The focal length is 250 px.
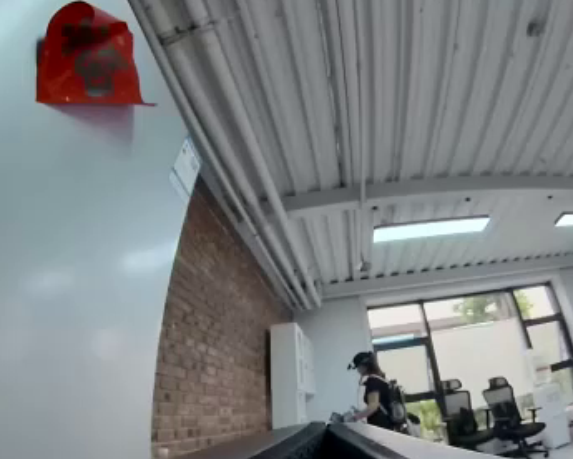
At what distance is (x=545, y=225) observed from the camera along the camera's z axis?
8.298ft

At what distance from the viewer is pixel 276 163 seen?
7.135 feet

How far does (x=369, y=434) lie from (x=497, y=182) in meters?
2.797

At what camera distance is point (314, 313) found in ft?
11.575

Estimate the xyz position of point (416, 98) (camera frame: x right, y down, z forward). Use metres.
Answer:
(0.899, -1.005, 1.708)

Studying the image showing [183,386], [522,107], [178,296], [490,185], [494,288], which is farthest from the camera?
[494,288]

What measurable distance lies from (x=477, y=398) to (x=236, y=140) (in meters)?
4.223

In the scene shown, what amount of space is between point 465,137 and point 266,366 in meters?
2.741

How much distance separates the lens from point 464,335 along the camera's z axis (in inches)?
118.79

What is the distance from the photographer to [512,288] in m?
3.267

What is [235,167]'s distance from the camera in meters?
1.664

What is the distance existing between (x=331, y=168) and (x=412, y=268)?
2.202 m

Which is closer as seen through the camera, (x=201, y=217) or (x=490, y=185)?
(x=201, y=217)

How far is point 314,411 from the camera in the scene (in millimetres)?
2581

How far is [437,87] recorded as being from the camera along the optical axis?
1627 millimetres

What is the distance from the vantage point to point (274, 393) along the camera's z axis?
6.247 ft

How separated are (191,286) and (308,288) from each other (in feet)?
6.112

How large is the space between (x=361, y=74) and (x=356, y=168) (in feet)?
2.524

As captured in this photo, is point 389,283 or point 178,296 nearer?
point 178,296

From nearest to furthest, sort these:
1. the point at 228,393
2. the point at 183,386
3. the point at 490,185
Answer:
the point at 183,386
the point at 228,393
the point at 490,185

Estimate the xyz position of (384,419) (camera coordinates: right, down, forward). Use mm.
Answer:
(816, 1580, 1617)

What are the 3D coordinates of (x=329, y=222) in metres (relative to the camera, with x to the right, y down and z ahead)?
(0.457, -0.089, 2.717)

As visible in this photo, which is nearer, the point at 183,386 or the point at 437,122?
the point at 183,386
